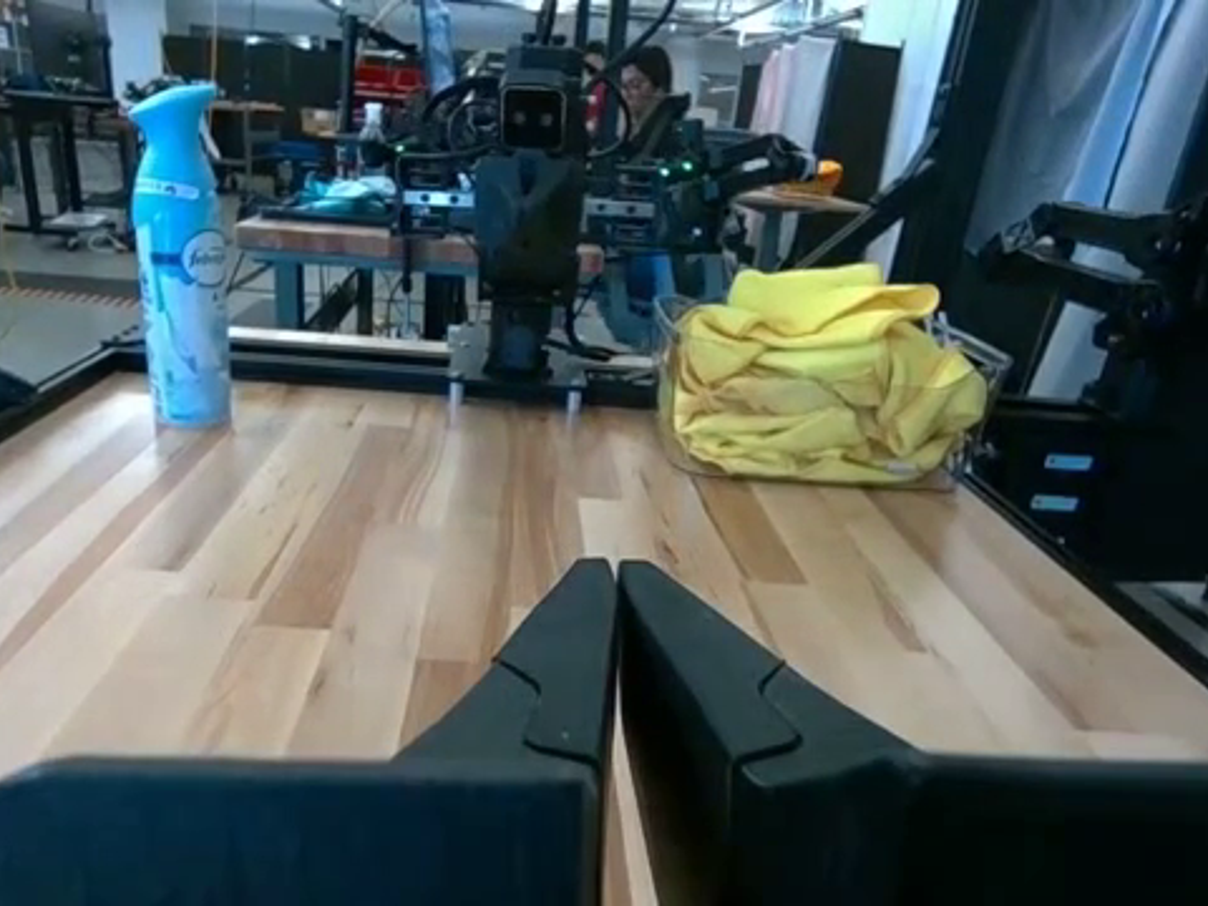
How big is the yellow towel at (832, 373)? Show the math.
True size ≈ 22.3 cm
Edge pixels: (673, 373), (977, 373)
Size in the image = 977 − 673 = 304 px
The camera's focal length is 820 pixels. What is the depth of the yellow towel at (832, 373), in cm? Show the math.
Depth = focal length × true size / size in the image = 820 × 22.3 / 304 = 60.2 cm
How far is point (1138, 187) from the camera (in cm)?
213.5
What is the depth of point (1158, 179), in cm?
206.9
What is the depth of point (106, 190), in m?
4.584
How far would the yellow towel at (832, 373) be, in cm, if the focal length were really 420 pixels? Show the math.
Depth = focal length × true size / size in the image = 420 × 22.3 / 304 = 30.8 cm
